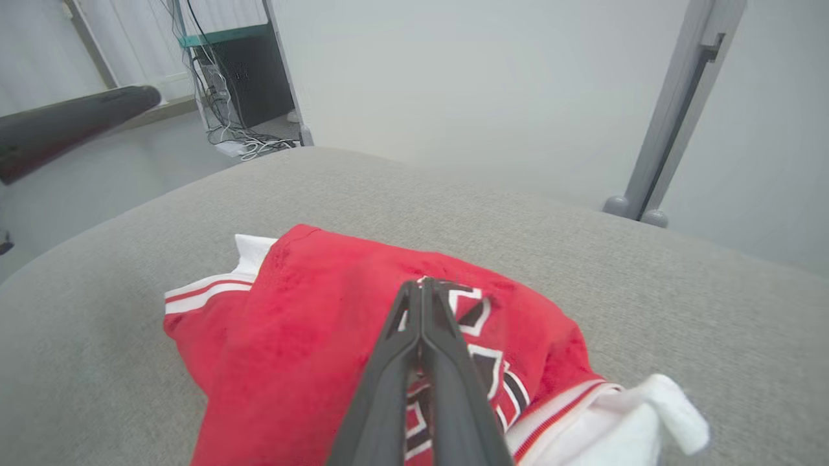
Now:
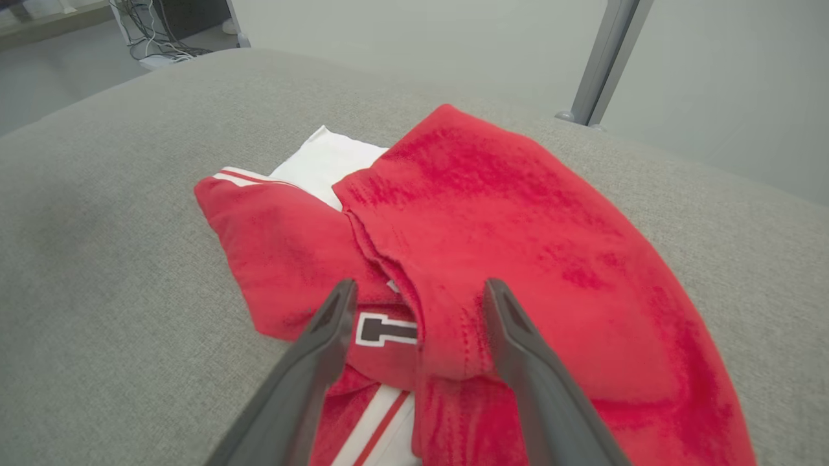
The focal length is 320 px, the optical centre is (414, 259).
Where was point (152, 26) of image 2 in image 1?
[228, 116]
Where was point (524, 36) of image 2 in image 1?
[572, 126]
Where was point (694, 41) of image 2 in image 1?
[760, 128]
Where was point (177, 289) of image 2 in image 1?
hidden
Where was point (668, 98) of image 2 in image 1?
[736, 183]
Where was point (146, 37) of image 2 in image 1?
[223, 126]
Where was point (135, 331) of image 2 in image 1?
out of view
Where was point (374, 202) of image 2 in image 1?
hidden
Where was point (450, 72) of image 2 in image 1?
[496, 158]
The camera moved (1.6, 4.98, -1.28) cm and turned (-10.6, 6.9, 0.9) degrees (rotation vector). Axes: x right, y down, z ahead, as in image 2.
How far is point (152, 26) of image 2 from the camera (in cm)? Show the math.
Same point in image 1: (228, 116)
Lens distortion: too large to triangulate
Depth ≈ 152.6 cm
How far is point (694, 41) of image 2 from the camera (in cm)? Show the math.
Same point in image 1: (760, 128)
Lens distortion: too large to triangulate
Depth ≈ 43.6 cm
